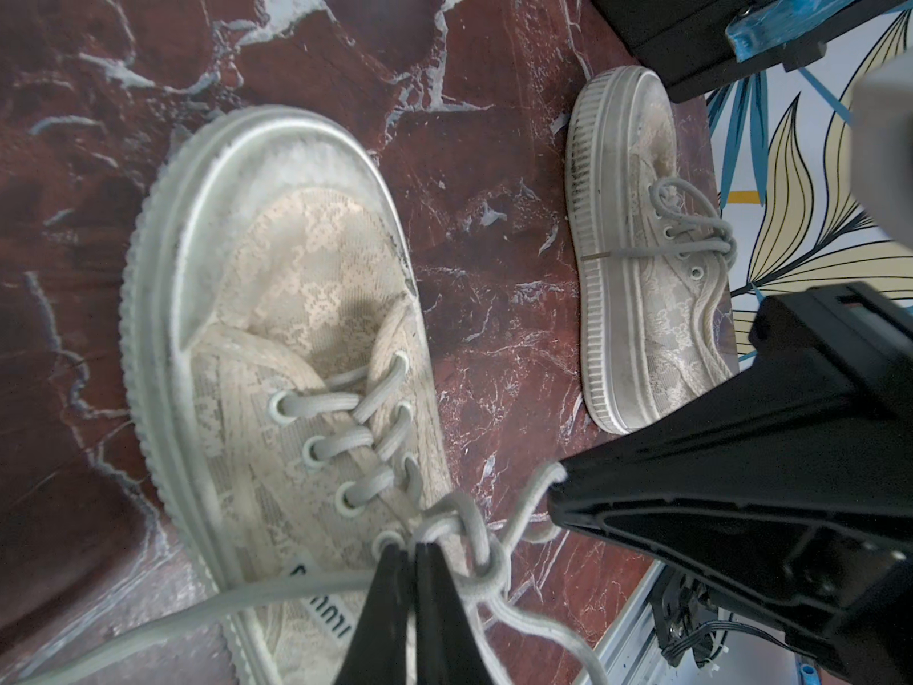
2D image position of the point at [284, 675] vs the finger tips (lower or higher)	Lower.
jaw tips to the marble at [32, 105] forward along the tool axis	0.071m.
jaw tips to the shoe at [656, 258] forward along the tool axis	0.189m.
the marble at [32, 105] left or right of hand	Left.
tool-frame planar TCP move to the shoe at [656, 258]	0.165m right; 0.019m up.
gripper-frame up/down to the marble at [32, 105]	0.095m up.
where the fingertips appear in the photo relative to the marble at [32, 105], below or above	Below.
